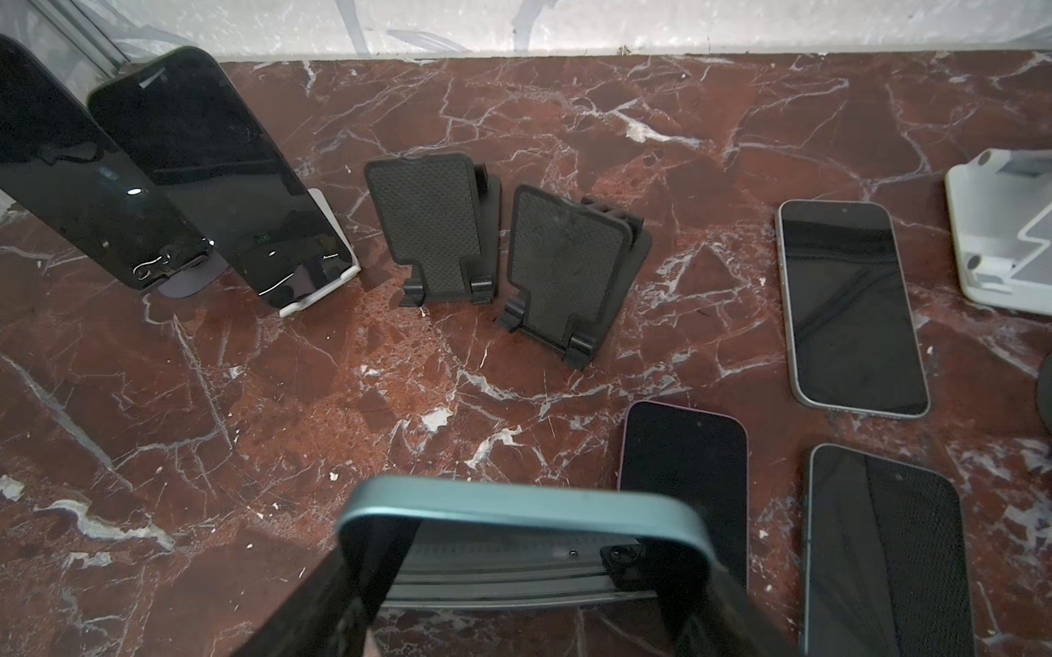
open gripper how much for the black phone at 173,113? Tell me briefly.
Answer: I'd put it at 0.072 meters.
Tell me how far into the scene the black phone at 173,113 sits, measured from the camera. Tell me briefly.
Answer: Roughly 0.215 meters.
